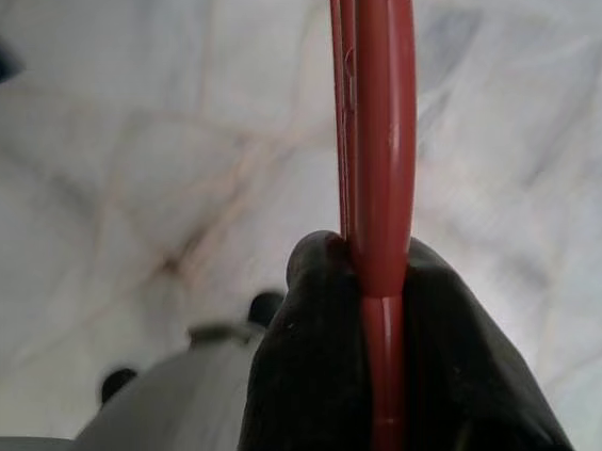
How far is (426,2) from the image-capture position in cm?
63.6

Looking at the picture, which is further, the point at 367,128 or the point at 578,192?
the point at 578,192

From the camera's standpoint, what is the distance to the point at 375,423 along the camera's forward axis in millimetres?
66

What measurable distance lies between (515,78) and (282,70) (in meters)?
0.341

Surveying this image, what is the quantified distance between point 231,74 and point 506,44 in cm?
40.8

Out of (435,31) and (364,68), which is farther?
(435,31)

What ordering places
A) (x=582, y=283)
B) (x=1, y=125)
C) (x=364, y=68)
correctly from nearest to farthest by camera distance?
1. (x=364, y=68)
2. (x=582, y=283)
3. (x=1, y=125)

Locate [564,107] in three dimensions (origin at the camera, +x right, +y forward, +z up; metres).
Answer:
(0.383, 0.627, 0.172)

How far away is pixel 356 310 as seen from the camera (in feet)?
0.209

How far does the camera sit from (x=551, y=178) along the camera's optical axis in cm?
62.7

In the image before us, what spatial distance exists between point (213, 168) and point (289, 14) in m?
0.257

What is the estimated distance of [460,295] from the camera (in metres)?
0.067

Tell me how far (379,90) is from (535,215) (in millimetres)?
652

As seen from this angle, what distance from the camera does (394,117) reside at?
0.065 metres

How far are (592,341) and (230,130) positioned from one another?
0.608 m

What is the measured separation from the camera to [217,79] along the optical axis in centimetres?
65.0

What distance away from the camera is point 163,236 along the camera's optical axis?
652 millimetres

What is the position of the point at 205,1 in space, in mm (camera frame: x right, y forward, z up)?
(-147, 657, 343)

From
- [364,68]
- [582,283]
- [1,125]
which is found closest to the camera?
[364,68]

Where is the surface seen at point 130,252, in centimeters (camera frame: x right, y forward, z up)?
(-25.8, 65.6, -4.1)

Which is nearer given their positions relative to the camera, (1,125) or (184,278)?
(184,278)

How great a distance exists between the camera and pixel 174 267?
25.64 inches

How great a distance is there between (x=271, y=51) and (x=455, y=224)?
0.374 m
